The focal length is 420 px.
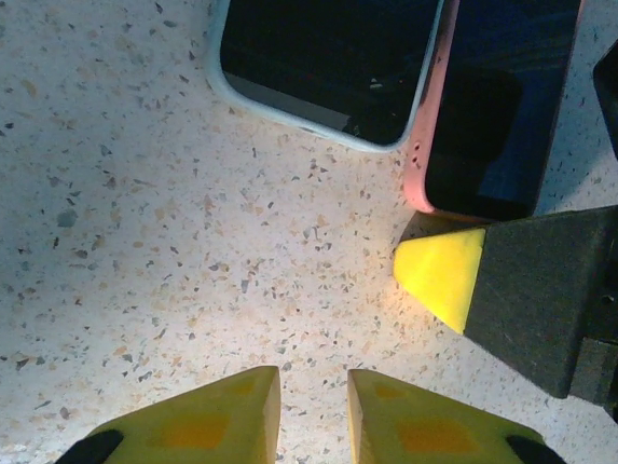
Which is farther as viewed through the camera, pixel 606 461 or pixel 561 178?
pixel 606 461

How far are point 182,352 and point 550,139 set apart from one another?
17.2cm

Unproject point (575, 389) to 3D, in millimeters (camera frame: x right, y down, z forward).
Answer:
(81, 48, 126)

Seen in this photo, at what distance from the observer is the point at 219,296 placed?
0.13 metres

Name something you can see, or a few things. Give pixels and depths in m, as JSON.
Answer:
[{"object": "pink-rimmed phone", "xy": [502, 86], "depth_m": 0.165}, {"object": "white-rimmed phone", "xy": [329, 43], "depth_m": 0.128}]

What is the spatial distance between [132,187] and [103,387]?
5.8 cm

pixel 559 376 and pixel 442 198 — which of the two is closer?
pixel 559 376

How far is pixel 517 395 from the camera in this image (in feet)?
0.74

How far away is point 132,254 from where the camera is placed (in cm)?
11.8

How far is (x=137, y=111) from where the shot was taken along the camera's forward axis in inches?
4.45

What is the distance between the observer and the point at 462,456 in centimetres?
5.7

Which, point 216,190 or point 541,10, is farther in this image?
point 541,10

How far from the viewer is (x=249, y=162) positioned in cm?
13.1

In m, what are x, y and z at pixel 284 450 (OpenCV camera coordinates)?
(-0.009, 0.081, 0.154)

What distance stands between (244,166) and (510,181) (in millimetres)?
112

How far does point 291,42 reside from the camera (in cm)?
12.2

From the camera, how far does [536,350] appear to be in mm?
126

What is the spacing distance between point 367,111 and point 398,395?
0.306ft
